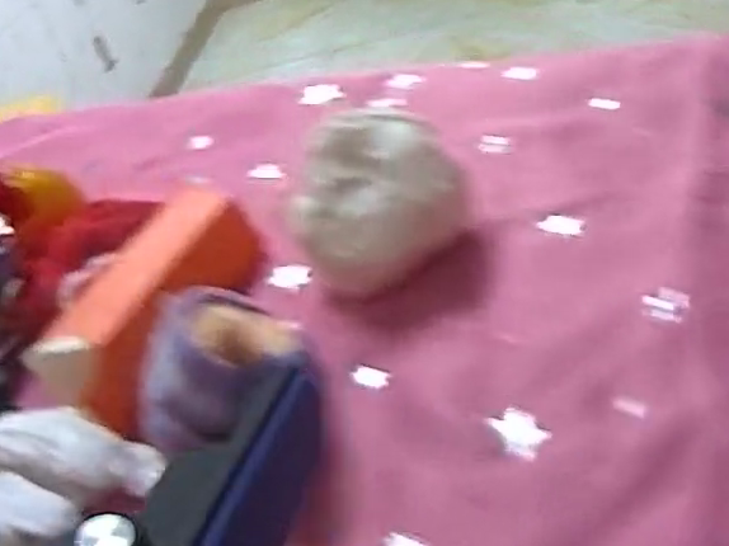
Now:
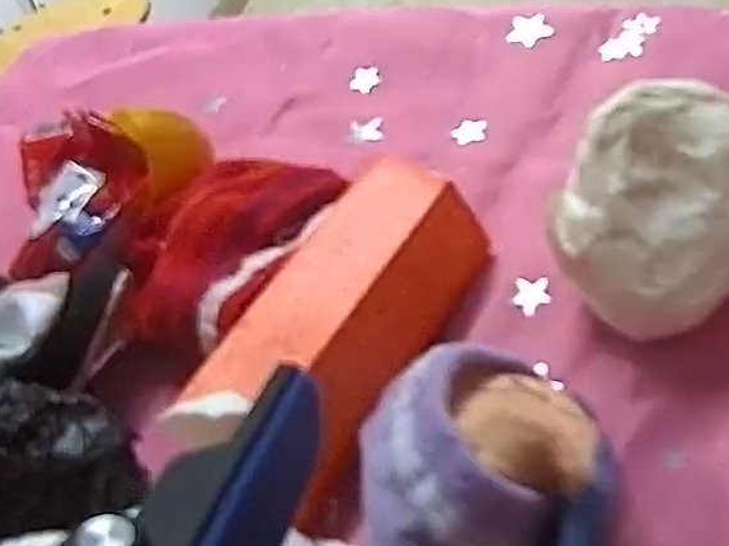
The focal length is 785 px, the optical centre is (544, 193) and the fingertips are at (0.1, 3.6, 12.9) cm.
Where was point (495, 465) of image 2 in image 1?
[205, 345]
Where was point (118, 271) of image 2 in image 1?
[12, 279]
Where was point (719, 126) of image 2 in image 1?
[399, 136]
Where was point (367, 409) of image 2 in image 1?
[147, 335]
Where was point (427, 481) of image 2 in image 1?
[168, 364]
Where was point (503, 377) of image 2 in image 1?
[228, 303]
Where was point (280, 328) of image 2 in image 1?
[106, 296]
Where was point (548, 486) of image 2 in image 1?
[240, 360]
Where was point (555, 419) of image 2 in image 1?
[257, 325]
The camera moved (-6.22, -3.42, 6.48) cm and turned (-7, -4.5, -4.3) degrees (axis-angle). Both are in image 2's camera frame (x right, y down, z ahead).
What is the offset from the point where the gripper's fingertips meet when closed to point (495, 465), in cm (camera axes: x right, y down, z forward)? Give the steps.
Match in image 1: (205, 345)
Lens distortion: noticeable, but triangulation still works here
Without the rotation = (205, 345) rotated by (7, 4.5, 4.3) degrees = (274, 222)
Parallax in y = 222 − 465 = -243 px
Pixels from centre = 222 − 193 = 29 px
Depth = (focal length × move down − pixels from centre × move ahead) / parallax = (785 × (-3.42) − 29 × 6.48) / (-243) = (-2684.7 − 187.92) / (-243) = -2872.62 / (-243) = 11.8 cm
Right of the camera ≈ -0.8 cm
Down from the camera ≈ 4.3 cm
Offset = (right, down, depth) − fingertips = (-0.8, 4.3, 11.8) − (0.1, 3.6, 12.9) = (-0.9, 0.7, -1.1) cm
If I closed now, would that point be between the fingertips? yes
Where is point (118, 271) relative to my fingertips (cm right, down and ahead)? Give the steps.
Match in image 1: (12, 279)
Lens distortion: noticeable, but triangulation still works here
Without the rotation = (12, 279) rotated by (7, 4.5, 4.3) degrees = (98, 145)
Parallax in y = 145 − 271 = -126 px
Pixels from centre = 145 − 193 = -48 px
Depth = (focal length × move down − pixels from centre × move ahead) / parallax = (785 × (-3.42) − (-48) × 6.48) / (-126) = (-2684.7 − (-311.04)) / (-126) = -2373.66 / (-126) = 18.8 cm
Right of the camera ≈ -11.5 cm
Down from the camera ≈ 2.1 cm
Offset = (right, down, depth) − fingertips = (-11.5, 2.1, 18.8) − (0.1, 3.6, 12.9) = (-11.6, -1.5, 5.9) cm
If I closed now, would that point be between the fingertips? no
